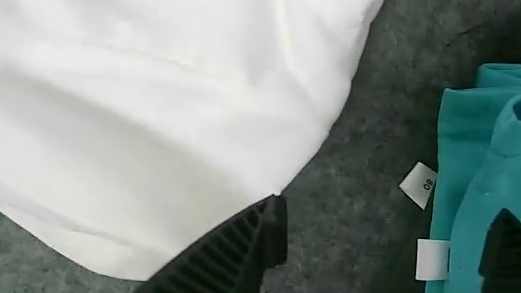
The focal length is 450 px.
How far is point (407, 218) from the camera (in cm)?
19.6
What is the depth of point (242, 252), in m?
0.106
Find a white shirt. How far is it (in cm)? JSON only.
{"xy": [178, 37], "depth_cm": 16.8}
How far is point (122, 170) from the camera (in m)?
0.176
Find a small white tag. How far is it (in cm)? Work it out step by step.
Pixel: (418, 184)
Endpoints: (411, 197), (432, 171)
Size in the image = √((432 − 411)² + (197 − 171)²) = 33 px
Physical size ≈ 1.4 cm
Depth = focal length × physical size / size in the image = 450 × 1.4 / 33 = 19.1 cm
